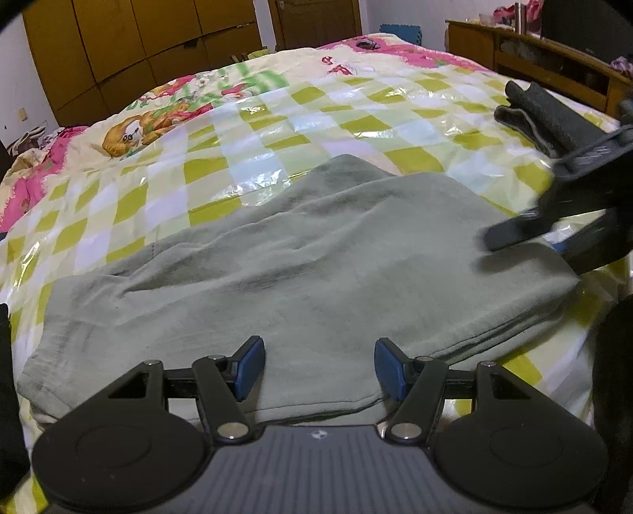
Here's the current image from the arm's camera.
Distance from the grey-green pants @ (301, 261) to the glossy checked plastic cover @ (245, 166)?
Approximately 18.4 centimeters.

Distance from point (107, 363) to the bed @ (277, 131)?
Approximately 36.7 centimeters.

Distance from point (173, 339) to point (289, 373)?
Approximately 8.1 centimeters.

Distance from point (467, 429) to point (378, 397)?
Approximately 8.2 centimeters.

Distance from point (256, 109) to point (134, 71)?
Approximately 188.0 centimeters.

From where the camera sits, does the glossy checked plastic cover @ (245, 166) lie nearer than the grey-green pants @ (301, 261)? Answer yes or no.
no

